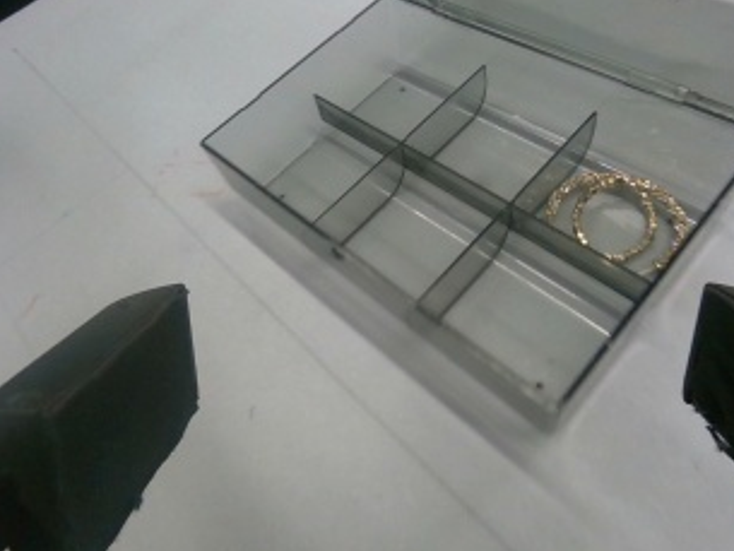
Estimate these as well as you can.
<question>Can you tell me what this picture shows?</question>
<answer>A clear, open divided box sits on a white surface with gold-coloured hoops in one compartment, and dark gripper fingers show at the left and right edges.</answer>
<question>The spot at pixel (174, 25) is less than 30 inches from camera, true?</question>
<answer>Yes.</answer>
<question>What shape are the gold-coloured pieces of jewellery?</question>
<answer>Round, like rings or hoops</answer>
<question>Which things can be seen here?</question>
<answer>Divided plastic box, gold-coloured hoops, black gripper fingers, white surface</answer>
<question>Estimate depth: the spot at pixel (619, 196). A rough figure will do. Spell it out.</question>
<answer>Nine inches.</answer>
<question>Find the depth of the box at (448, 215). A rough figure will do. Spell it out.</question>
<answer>Nine inches.</answer>
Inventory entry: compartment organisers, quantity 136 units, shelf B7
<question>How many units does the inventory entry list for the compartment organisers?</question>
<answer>136 units</answer>
